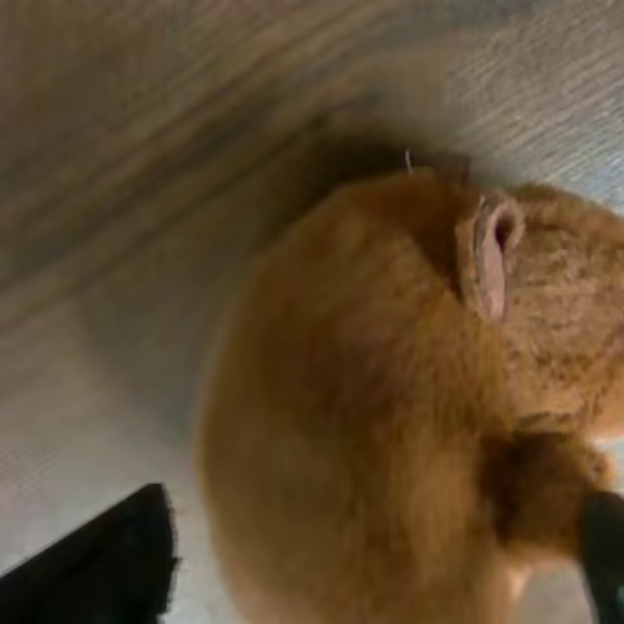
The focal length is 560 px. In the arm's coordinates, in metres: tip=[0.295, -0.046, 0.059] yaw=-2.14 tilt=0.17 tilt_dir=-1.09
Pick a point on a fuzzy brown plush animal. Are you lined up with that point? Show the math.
Fuzzy brown plush animal: pixel (406, 382)
Where the gripper would land: (381, 512)
Offset right in the image: about 0.005 m
Offset up in the image: about 0.020 m
Image right, in the arm's axes = (cos(yaw), sin(yaw)) = (cos(-2.14), sin(-2.14)) = (-0.539, -0.842)
Image up, in the arm's axes = (-sin(yaw), cos(yaw)) = (0.842, -0.539)
Move = offset right * image right + offset up * image up = 0.005 * (-0.539, -0.842) + 0.020 * (0.842, -0.539) = (0.014, -0.015) m
Target = tip + move = (0.295, -0.046) + (0.014, -0.015) = (0.309, -0.061) m
Distance to move = sqrt(0.014^2 + (-0.015)^2) = 0.021 m
Lined up (within 0.02 m)? 0.021 >= 0.02, so no
